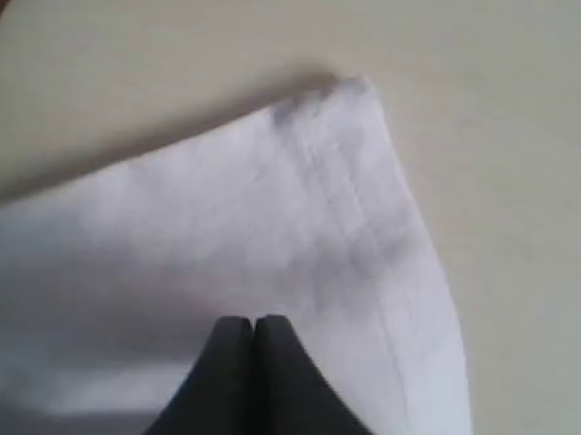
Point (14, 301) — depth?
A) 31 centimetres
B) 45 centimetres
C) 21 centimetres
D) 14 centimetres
D
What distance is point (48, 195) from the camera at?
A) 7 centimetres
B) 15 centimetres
B
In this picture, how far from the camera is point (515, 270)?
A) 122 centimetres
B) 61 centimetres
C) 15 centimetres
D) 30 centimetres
C
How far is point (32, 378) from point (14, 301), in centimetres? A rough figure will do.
2 centimetres
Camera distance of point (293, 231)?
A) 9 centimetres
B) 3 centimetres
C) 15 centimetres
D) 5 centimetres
C
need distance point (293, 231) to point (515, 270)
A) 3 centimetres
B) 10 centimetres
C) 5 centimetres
C
